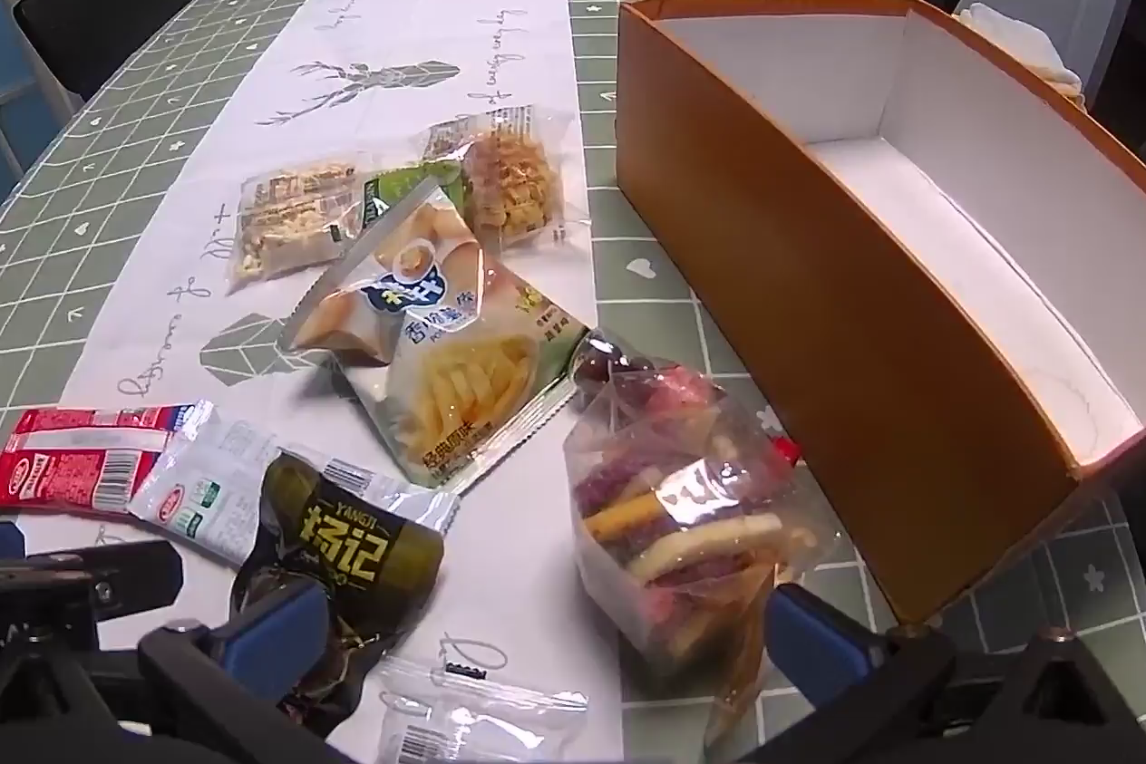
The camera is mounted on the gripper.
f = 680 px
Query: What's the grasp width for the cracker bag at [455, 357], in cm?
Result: approximately 8 cm
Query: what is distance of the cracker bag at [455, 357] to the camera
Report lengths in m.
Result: approximately 0.27 m
